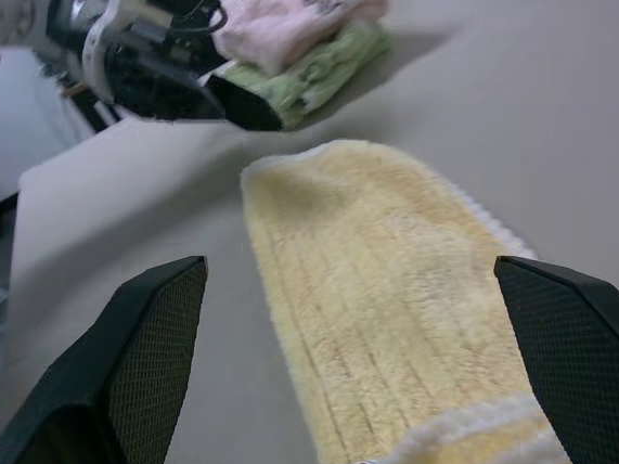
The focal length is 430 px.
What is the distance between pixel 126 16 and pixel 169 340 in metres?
0.28

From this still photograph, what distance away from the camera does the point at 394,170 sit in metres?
0.27

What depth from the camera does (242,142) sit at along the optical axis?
1.339ft

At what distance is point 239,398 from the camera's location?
20.1 cm

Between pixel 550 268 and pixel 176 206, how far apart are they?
0.32 meters

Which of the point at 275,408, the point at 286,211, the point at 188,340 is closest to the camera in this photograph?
the point at 188,340

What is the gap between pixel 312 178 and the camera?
295mm

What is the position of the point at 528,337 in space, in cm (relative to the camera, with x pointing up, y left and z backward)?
(-2.2, -4.6, -8.9)

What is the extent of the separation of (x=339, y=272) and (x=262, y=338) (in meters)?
0.05

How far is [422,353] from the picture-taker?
176mm

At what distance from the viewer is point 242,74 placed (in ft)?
1.38

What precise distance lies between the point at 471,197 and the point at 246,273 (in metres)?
0.14

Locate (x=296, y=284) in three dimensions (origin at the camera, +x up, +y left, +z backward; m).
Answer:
(-0.029, 0.007, -0.238)

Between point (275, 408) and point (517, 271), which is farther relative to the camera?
point (275, 408)

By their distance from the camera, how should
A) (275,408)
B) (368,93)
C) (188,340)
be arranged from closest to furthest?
(188,340)
(275,408)
(368,93)

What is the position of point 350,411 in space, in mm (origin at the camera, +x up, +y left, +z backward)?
(-74, -17, -176)

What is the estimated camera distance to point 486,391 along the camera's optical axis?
0.16 metres

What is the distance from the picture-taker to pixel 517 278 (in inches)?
3.69

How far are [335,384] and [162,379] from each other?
0.420ft

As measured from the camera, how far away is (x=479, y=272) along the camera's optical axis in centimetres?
19.6

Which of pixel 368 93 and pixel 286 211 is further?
pixel 368 93

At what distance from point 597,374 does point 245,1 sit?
0.43m

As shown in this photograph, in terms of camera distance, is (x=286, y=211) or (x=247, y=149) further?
(x=247, y=149)
